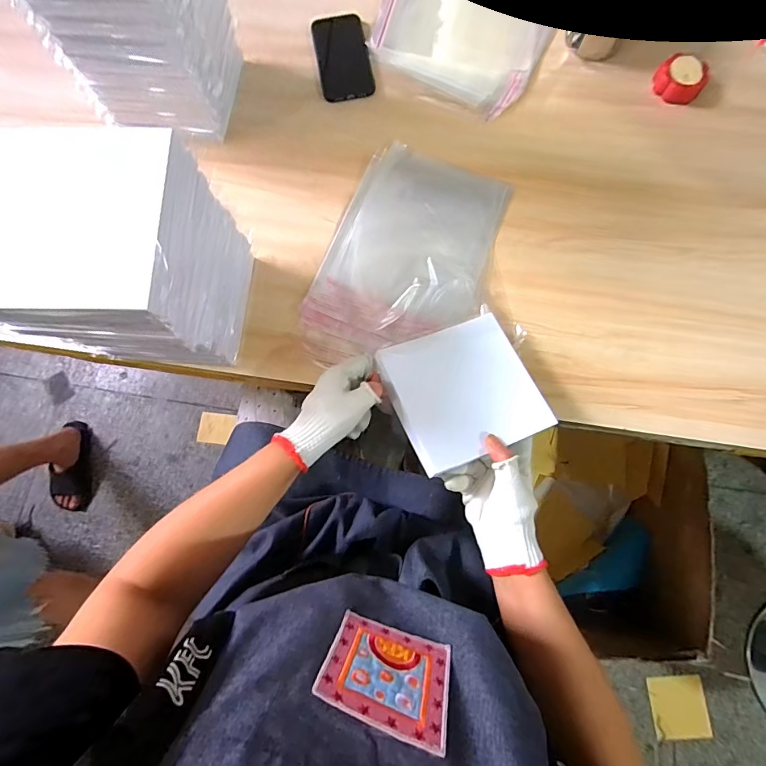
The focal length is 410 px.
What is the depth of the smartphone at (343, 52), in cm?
62.0
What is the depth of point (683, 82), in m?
0.58
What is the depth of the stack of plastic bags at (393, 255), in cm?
54.3
